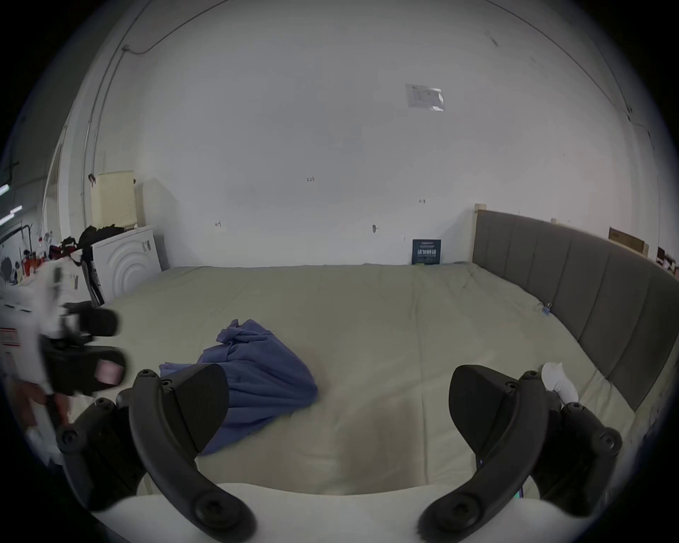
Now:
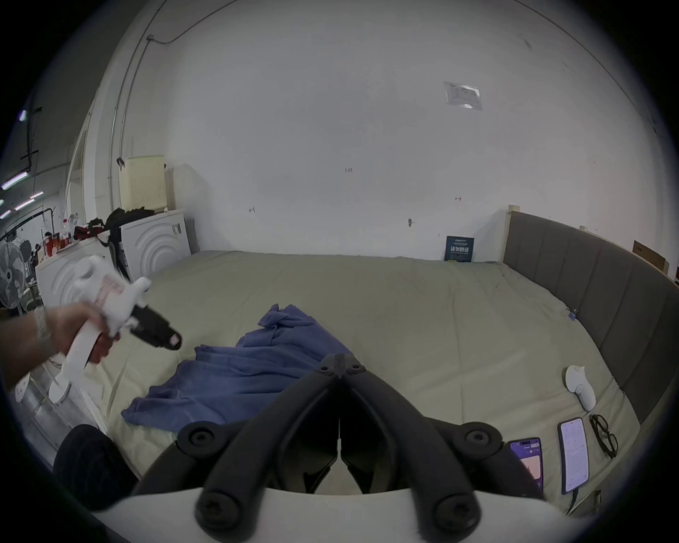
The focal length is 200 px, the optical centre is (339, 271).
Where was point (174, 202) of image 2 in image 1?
[144, 218]
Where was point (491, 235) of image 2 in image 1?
[458, 236]
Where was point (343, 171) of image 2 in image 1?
[305, 181]
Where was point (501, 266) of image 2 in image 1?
[469, 265]
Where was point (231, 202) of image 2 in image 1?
[197, 217]
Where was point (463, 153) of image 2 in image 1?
[425, 156]
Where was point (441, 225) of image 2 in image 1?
[406, 228]
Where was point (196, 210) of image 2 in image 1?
[165, 226]
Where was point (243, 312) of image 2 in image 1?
[206, 328]
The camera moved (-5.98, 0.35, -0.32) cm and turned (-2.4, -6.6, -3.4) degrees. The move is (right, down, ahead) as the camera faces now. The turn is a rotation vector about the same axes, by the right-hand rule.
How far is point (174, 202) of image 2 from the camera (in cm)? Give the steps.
In image 1: (144, 218)
Lens distortion: too large to triangulate
Depth by eye ≈ 130.9 cm
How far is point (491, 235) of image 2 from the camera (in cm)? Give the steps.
In image 1: (458, 236)
Lens distortion: too large to triangulate
Depth by eye ≈ 95.1 cm
